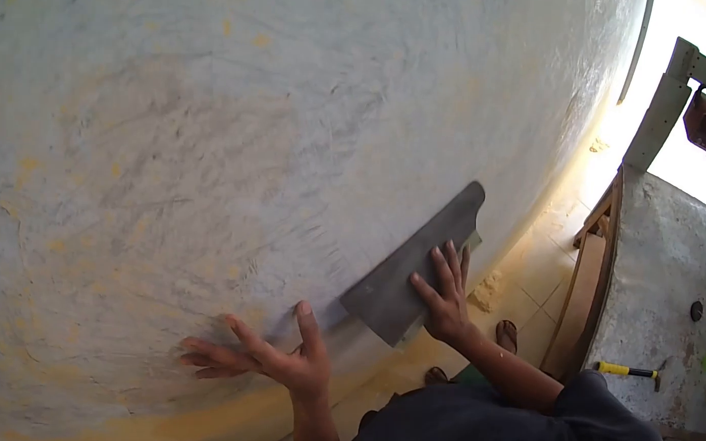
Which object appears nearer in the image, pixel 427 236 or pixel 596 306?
pixel 427 236

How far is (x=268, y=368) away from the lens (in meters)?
0.283

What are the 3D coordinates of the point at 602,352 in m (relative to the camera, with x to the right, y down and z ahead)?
(0.690, 0.363, 0.599)

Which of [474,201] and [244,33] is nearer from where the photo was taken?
[244,33]

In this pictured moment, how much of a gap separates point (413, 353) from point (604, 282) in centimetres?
84.7

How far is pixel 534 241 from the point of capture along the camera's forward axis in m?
1.430

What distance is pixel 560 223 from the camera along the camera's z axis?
1.415m

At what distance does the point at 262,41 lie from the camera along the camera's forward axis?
0.120m

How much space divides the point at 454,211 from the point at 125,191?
0.361 m

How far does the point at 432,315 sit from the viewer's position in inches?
16.85

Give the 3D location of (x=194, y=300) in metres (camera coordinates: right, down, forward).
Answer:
(-0.117, 0.061, 0.206)

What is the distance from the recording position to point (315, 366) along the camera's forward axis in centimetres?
31.0

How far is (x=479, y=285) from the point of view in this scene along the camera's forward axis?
142.2cm

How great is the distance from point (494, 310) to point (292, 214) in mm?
1430

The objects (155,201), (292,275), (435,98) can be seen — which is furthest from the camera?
(292,275)

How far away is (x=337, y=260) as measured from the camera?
0.298 meters

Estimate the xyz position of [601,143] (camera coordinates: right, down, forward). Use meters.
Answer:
(1.640, -0.485, 1.530)

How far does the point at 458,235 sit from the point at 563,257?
1316 mm

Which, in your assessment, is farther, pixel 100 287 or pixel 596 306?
pixel 596 306

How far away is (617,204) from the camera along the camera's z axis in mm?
764

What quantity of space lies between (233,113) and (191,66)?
34 millimetres

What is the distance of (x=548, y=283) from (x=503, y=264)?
0.876 feet

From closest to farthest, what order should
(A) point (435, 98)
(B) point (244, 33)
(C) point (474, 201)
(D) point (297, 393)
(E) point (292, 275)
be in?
(B) point (244, 33), (A) point (435, 98), (E) point (292, 275), (D) point (297, 393), (C) point (474, 201)
